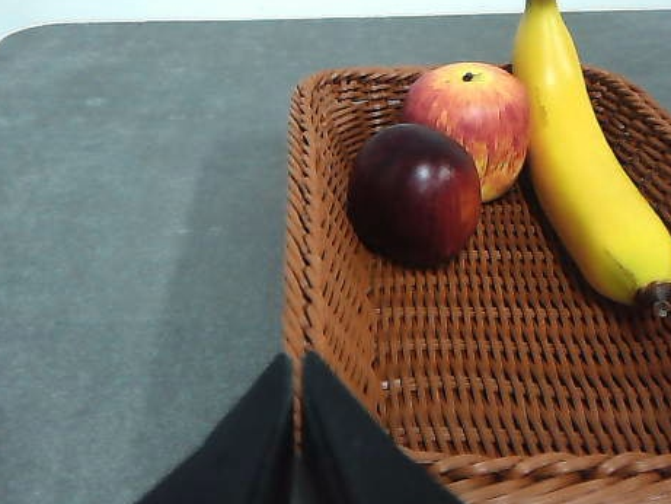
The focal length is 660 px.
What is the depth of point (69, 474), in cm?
23.9
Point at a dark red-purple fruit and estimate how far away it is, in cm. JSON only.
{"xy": [414, 195], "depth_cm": 29.4}
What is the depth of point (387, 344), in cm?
28.3
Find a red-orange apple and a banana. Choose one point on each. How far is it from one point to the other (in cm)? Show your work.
Red-orange apple: pixel (472, 123), depth ~ 33.0 cm
Banana: pixel (587, 153), depth ~ 33.0 cm
Offset in the image plane ~ 5.9 cm
Depth offset = 33.0 - 33.0 = 0.0 cm
Distance = sqrt(offset in the image plane**2 + depth offset**2) = sqrt(5.9**2 + 0.0**2) = 5.9 cm
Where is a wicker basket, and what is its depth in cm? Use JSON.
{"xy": [331, 226], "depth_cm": 28.6}
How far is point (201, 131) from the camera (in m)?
0.473
